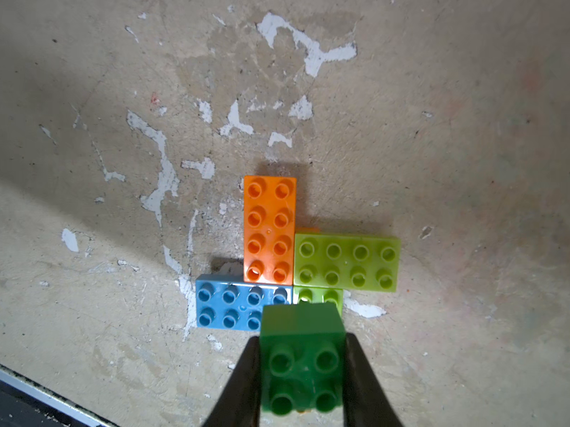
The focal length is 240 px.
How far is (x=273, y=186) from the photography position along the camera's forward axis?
0.471 ft

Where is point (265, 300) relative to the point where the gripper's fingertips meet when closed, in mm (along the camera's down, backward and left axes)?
(2, -61, 18)

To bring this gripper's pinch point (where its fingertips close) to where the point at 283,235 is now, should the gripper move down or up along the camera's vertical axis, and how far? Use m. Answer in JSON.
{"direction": "up", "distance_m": 0.038}

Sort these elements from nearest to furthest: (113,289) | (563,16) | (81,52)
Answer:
(563,16), (81,52), (113,289)

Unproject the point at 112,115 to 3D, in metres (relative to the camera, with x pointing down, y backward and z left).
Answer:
(-0.062, -0.168, 0.116)

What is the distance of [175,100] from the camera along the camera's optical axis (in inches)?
6.36

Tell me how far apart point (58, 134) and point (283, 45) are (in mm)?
165

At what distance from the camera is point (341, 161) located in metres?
0.155

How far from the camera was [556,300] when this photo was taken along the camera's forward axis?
0.152 meters

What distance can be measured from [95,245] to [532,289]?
31.0 cm

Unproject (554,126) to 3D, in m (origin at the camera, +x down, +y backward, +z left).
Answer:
(-0.050, -0.137, -0.164)

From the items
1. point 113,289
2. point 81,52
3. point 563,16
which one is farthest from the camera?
point 113,289

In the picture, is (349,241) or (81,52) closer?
(349,241)

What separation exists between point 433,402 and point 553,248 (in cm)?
13.1

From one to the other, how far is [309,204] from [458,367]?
15.5 cm

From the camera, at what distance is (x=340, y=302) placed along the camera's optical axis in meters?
0.151

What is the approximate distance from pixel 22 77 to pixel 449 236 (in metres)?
0.304

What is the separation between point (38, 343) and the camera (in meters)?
0.206

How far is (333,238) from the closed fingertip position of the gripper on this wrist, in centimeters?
6.6

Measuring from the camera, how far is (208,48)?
0.154m

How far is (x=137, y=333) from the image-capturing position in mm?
194

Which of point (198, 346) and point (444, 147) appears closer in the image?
point (444, 147)

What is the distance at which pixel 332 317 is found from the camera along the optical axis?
0.314 ft

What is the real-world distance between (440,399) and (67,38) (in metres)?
0.349

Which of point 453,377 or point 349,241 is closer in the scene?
point 349,241

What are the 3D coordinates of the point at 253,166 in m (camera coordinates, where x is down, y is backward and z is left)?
(-0.029, -0.163, 0.021)

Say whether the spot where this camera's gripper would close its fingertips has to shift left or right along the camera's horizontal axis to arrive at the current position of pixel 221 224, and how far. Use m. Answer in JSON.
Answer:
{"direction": "left", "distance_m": 0.050}
